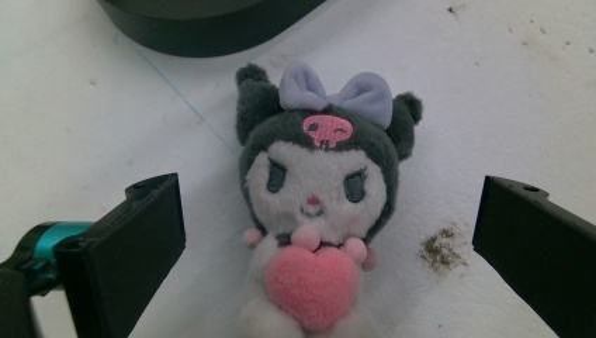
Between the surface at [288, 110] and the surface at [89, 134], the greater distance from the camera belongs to the surface at [89, 134].
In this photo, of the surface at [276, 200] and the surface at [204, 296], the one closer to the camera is the surface at [276, 200].
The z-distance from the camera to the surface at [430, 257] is 14.9cm.
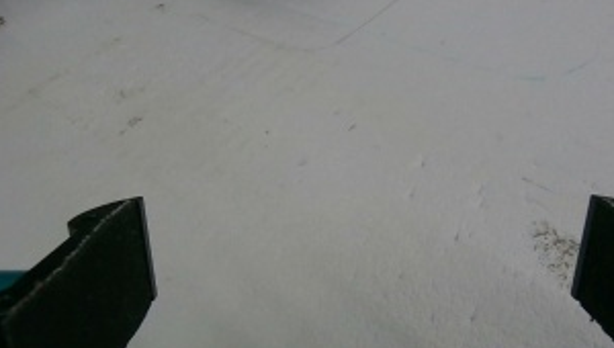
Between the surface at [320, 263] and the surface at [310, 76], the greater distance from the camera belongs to the surface at [310, 76].
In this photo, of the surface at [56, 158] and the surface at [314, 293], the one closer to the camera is the surface at [314, 293].
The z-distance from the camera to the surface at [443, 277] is 16.3cm.
